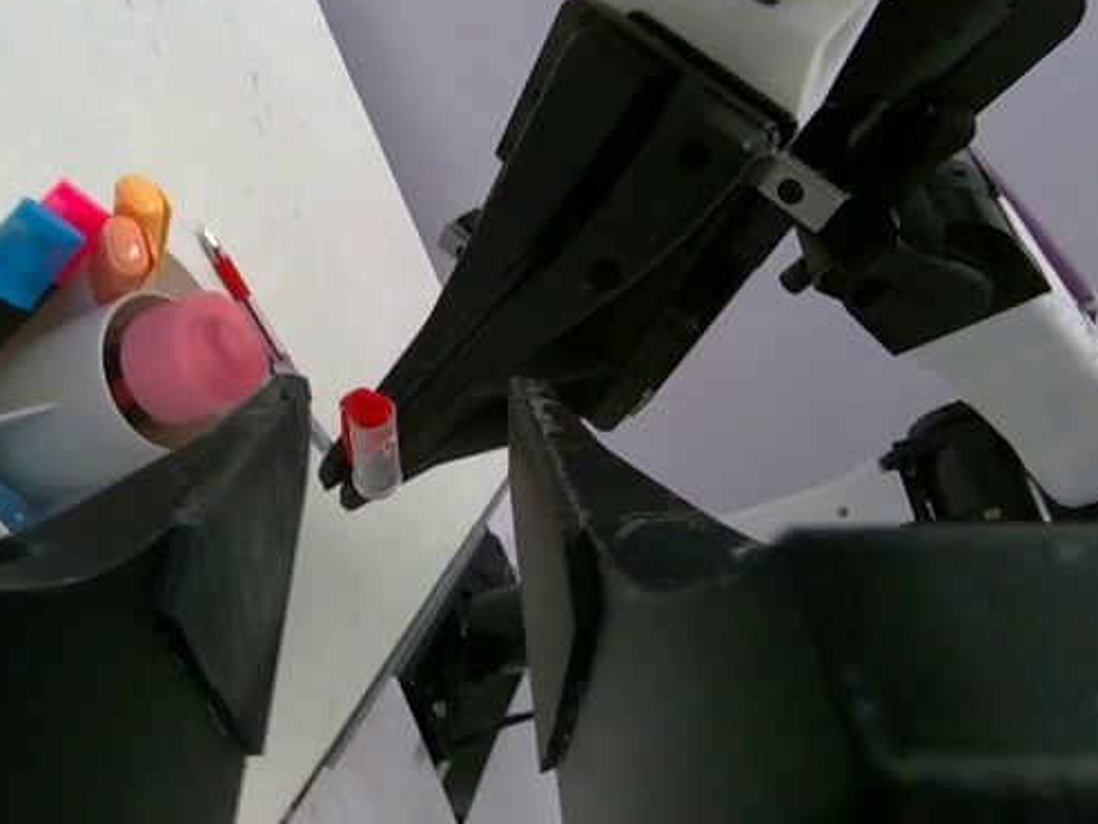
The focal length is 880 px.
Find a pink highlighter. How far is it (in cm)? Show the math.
Pixel: (190, 357)
Opposite edges: (112, 390), (255, 333)
Apparent size = sqrt((255 - 112)^2 + (390 - 333)^2) = 154 px
True size: about 5.4 cm
Depth = focal length * true size / apparent size = 880 * 5.4 / 154 = 30.9 cm
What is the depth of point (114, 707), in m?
0.064
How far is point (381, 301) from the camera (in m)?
0.735
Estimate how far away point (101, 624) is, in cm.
6.1
